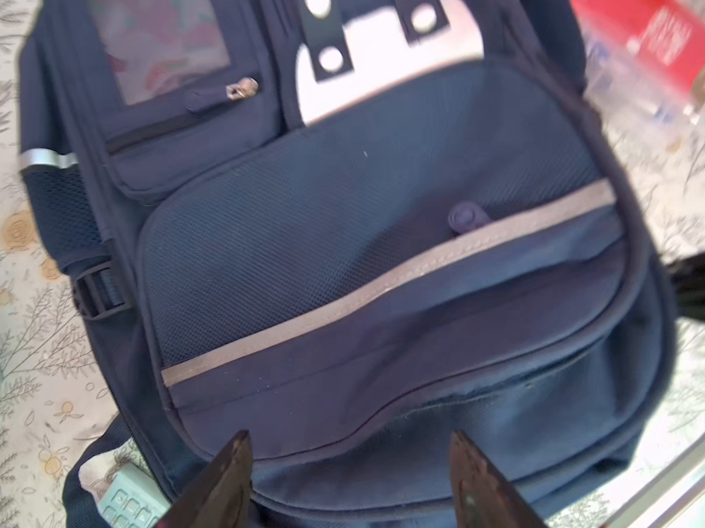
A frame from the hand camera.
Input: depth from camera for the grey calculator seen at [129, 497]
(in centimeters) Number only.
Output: 22.0
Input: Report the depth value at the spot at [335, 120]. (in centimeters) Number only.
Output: 15.9
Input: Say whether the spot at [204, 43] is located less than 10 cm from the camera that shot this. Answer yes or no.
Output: no
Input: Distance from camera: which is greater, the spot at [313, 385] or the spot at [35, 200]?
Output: spot at [35, 200]
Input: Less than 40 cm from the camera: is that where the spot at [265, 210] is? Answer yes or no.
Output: yes
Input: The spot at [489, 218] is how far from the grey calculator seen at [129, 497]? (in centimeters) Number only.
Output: 31.1
